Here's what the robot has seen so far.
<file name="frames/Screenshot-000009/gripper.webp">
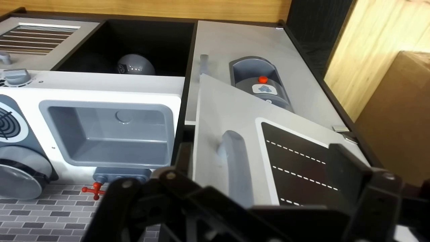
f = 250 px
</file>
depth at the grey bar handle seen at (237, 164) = 191 mm
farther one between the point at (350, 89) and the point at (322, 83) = The point at (350, 89)
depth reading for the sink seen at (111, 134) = 607 mm
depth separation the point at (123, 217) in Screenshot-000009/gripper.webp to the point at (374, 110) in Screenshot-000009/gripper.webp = 557 mm
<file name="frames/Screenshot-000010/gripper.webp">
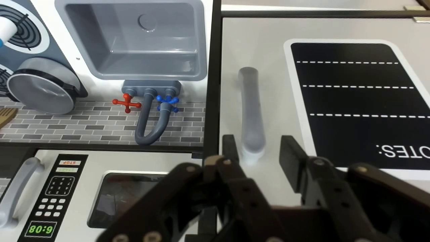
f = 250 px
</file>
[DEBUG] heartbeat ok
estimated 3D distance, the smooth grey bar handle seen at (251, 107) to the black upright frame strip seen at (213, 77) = 80 mm
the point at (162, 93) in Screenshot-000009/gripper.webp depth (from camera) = 457 mm
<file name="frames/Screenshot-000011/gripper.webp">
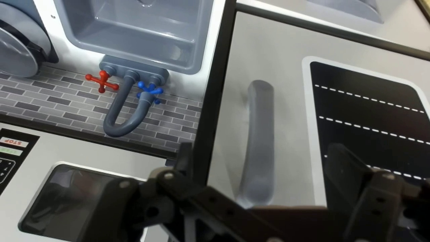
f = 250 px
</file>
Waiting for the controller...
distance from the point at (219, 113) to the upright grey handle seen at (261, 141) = 55 mm
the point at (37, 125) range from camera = 319 mm
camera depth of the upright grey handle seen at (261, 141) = 151 mm
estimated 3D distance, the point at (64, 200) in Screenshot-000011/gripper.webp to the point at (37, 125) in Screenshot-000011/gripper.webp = 109 mm
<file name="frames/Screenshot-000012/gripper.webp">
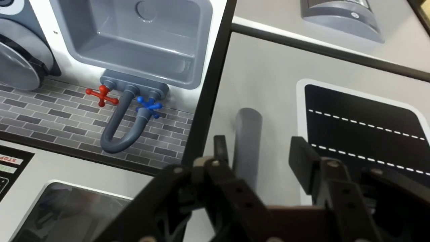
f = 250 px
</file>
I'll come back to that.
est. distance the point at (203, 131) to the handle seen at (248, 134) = 43 mm
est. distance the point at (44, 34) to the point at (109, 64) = 120 mm
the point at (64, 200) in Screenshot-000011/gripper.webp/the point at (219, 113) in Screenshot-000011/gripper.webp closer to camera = The point at (219, 113) in Screenshot-000011/gripper.webp
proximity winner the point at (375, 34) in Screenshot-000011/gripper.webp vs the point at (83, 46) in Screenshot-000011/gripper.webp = The point at (375, 34) in Screenshot-000011/gripper.webp
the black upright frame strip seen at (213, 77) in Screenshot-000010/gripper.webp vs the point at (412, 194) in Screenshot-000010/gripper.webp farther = The black upright frame strip seen at (213, 77) in Screenshot-000010/gripper.webp
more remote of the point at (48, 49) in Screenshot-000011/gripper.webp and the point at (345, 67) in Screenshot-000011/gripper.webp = The point at (48, 49) in Screenshot-000011/gripper.webp
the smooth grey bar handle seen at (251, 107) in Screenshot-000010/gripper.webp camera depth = 202 mm
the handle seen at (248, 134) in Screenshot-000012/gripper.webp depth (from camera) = 165 mm
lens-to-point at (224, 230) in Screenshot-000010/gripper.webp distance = 86 mm
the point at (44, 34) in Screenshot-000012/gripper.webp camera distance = 446 mm
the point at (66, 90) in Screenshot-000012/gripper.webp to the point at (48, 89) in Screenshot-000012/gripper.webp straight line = 37 mm
